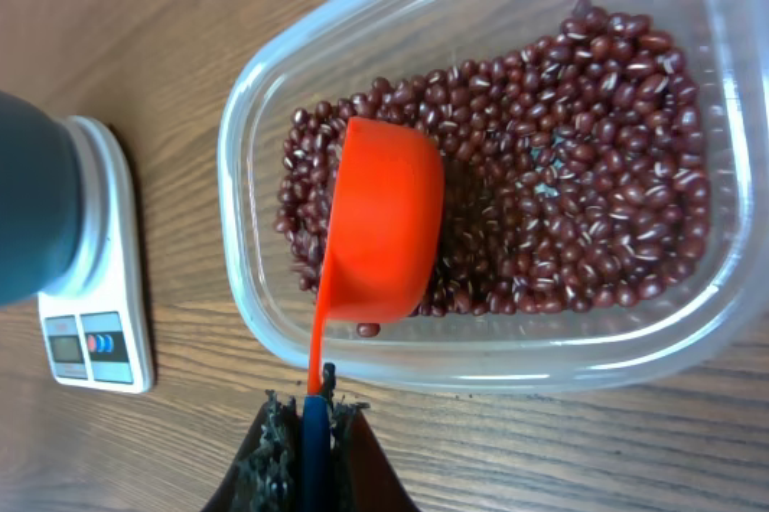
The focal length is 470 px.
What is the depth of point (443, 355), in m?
0.132
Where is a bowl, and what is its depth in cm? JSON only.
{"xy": [361, 41], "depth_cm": 15.5}
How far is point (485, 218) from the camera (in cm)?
15.8
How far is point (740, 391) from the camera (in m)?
0.144
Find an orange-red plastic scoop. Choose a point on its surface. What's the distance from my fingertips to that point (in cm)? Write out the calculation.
Where the fingertips would meet: at (325, 429), depth ≈ 9.5 cm
Orange-red plastic scoop: at (385, 214), depth ≈ 13.3 cm
Ahead = object depth − fingertip depth = 13.3 − 9.5 = 3.8 cm
Right of the fingertips ≈ 1.7 cm
Down from the fingertips ≈ -4.7 cm
Straight-line distance = √(ahead² + right² + down²) = √(3.8² + 1.7² + (-4.7)²) = 6.3 cm
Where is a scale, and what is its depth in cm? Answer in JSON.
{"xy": [91, 303], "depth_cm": 36.2}
